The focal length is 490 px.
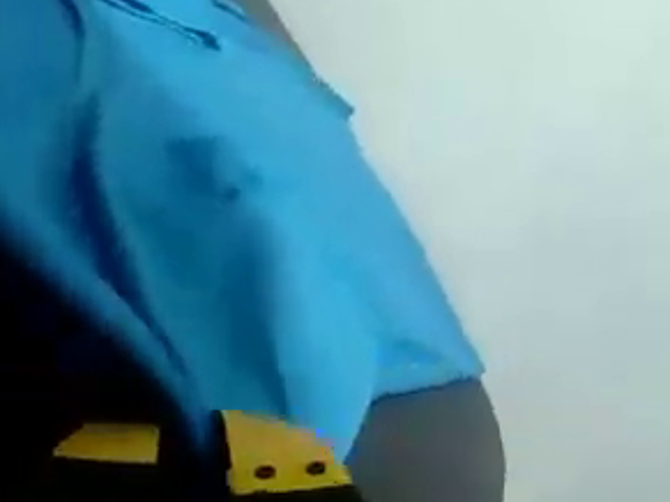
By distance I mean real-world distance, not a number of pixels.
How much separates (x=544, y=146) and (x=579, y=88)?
0.113 m

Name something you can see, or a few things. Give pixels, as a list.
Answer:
- cloth [160,143]

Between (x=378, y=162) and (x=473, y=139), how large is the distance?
16.3 centimetres

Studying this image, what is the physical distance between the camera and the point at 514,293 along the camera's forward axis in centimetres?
69.5

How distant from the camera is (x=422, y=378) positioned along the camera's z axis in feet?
1.237

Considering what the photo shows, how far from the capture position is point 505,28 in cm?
73.1

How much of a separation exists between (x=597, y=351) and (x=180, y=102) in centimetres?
66.5

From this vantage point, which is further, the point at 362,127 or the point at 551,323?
the point at 362,127

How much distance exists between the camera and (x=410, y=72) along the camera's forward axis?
79.0cm

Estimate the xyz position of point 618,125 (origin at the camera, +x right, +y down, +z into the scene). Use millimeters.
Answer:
(453, -168, 649)

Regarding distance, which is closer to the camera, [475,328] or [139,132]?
[139,132]

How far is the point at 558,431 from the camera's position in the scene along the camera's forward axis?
64.0 cm

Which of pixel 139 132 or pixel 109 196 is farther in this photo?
pixel 139 132

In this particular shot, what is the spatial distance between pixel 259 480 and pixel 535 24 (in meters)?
0.829

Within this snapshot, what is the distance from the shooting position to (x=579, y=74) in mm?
677

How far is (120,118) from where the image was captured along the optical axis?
164 millimetres

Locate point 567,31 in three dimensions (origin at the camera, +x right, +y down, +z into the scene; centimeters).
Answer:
(40.9, -33.4, 68.7)

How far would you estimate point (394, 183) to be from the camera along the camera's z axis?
785 mm
